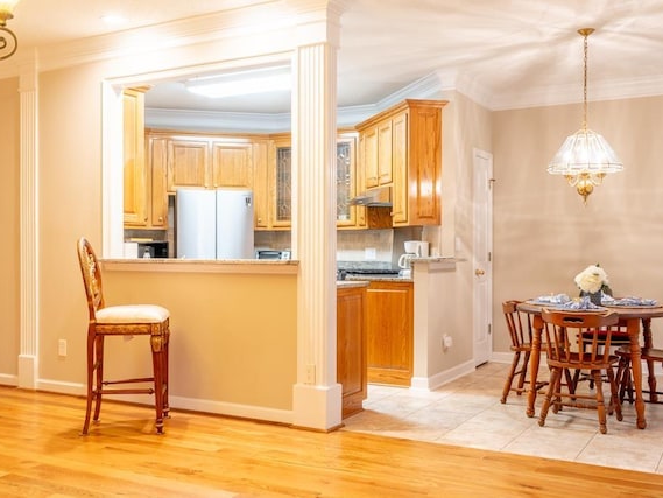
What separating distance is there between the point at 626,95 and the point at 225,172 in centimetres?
407

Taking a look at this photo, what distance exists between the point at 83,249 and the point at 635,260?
15.6 feet

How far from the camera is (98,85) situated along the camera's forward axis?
5.19m

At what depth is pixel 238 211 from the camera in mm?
7741

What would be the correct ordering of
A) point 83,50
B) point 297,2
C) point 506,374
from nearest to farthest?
point 297,2 < point 83,50 < point 506,374

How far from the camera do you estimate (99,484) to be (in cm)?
328

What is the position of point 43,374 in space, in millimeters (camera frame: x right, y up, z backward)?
(-2186, -956, -5442)

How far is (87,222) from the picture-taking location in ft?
17.1

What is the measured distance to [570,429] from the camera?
4.36m

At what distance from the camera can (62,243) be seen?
534 cm

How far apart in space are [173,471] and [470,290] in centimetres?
371

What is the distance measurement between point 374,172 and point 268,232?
6.33 feet

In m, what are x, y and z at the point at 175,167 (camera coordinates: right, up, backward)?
(-1.67, 0.87, -7.67)

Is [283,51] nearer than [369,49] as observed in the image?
Yes

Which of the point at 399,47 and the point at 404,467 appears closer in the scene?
the point at 404,467

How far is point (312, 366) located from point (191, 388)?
0.96m

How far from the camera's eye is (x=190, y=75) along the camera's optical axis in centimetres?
487

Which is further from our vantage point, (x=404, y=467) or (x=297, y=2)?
(x=297, y=2)

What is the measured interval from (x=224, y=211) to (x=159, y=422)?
12.3 ft

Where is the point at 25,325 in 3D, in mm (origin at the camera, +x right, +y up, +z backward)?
(-2347, -589, -5487)

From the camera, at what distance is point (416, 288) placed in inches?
223

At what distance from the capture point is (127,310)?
4204mm

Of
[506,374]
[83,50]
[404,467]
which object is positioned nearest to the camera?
[404,467]
